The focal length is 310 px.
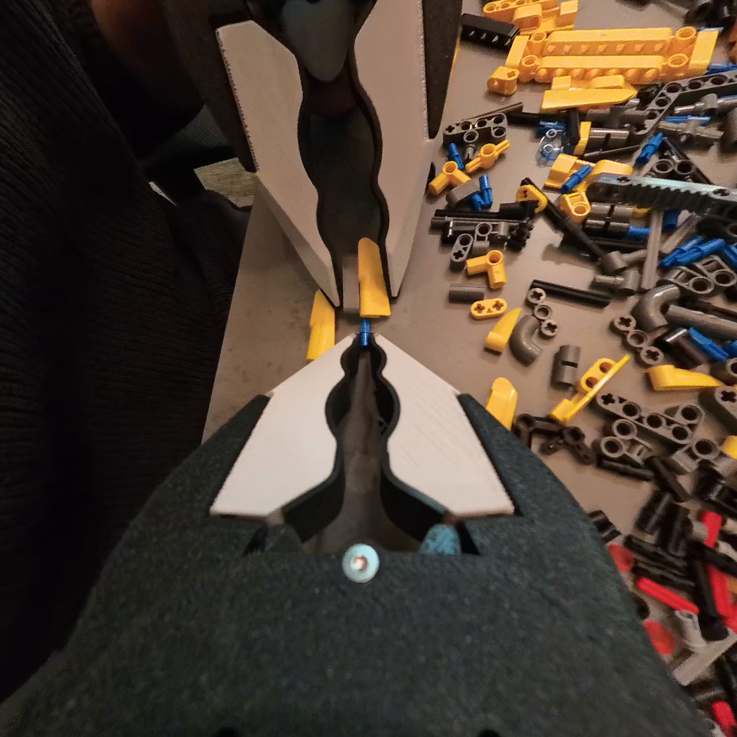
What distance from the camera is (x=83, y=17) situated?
197 mm

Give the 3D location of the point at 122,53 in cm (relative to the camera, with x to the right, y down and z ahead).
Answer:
(-16.6, -21.2, 20.8)

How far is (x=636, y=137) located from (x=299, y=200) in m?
0.15

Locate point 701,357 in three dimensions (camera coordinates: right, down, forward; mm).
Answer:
(123, -4, 114)

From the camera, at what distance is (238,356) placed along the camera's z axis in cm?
17.3

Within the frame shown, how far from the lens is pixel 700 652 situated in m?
0.10

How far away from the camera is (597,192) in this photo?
13.9 cm

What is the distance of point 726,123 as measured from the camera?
134 millimetres

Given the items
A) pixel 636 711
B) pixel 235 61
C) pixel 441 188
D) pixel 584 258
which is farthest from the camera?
pixel 441 188

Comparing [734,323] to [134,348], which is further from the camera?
[134,348]

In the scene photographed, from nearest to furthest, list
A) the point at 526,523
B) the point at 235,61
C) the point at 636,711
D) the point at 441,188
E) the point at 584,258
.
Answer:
the point at 636,711 → the point at 526,523 → the point at 235,61 → the point at 584,258 → the point at 441,188

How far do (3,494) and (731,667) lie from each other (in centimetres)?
27.9

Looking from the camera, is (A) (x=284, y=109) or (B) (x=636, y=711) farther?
(A) (x=284, y=109)

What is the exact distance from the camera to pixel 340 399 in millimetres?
102

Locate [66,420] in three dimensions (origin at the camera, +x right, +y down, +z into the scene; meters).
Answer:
(-0.162, 0.028, 0.167)

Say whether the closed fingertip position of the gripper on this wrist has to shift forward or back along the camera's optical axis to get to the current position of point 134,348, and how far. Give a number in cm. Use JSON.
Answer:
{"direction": "forward", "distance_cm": 4.7}

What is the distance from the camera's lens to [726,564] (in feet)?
0.32

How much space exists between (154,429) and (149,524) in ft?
0.57

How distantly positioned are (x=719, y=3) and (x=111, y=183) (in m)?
0.34

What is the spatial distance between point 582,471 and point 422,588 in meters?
0.10

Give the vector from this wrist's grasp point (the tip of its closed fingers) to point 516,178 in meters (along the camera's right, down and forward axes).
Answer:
(0.076, -0.082, 0.005)

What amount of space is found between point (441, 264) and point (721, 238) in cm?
10.9

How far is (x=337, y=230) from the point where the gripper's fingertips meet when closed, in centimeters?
7.1

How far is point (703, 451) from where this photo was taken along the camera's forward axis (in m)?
0.11

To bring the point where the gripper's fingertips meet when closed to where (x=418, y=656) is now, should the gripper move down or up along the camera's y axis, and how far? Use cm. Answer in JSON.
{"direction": "down", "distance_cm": 5.4}

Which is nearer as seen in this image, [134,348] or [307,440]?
[307,440]

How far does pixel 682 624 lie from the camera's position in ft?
0.32
